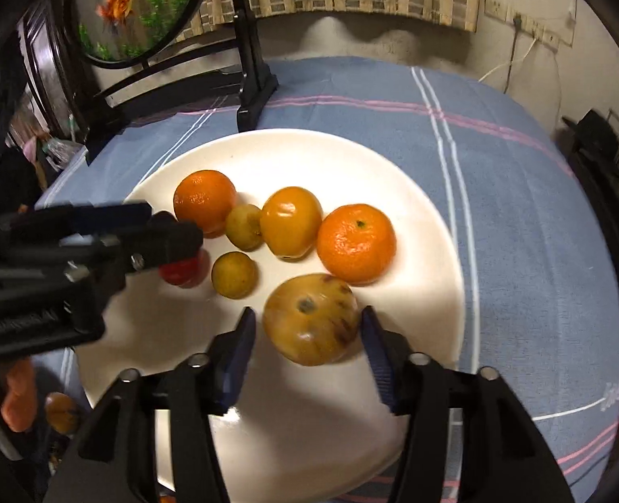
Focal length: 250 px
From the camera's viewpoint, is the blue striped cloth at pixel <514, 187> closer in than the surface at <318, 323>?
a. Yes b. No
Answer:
b.
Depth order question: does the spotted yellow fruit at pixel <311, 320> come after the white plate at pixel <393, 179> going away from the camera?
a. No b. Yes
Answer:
a.
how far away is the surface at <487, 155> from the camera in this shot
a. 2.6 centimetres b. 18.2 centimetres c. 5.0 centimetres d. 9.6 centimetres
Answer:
b.
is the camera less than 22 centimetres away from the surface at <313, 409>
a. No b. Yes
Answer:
b.
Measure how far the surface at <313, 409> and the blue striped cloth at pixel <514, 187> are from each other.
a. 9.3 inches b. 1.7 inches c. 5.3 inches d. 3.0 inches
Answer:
a.
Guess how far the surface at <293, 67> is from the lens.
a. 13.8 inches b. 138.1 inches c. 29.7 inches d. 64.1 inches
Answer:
a.
